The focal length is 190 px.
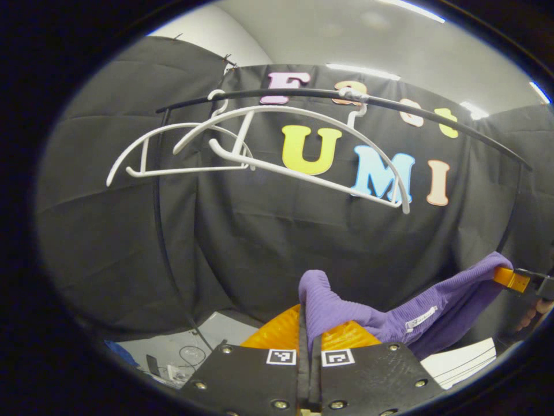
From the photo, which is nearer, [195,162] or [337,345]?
[337,345]

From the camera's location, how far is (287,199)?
0.930 metres

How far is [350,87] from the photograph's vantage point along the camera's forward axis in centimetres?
81.8

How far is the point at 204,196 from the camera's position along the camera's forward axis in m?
1.058

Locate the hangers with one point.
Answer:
(259, 156)

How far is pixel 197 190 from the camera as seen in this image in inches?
42.15

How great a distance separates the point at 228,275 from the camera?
3.648 ft

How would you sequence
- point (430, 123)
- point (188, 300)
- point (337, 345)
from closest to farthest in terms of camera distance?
point (337, 345) < point (430, 123) < point (188, 300)

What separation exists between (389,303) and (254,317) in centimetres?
94.5

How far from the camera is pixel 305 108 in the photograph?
0.902m

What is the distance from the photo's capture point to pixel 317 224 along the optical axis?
897mm

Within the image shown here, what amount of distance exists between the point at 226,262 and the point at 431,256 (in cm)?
123.7

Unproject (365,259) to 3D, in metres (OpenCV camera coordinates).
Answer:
(0.447, 0.303, 0.839)

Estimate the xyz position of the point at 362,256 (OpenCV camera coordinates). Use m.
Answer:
(0.430, 0.284, 0.842)

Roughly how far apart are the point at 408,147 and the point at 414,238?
556 mm

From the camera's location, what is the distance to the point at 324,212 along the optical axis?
88.2 cm

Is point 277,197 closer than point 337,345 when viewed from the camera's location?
No

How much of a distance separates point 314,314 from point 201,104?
4.230 feet
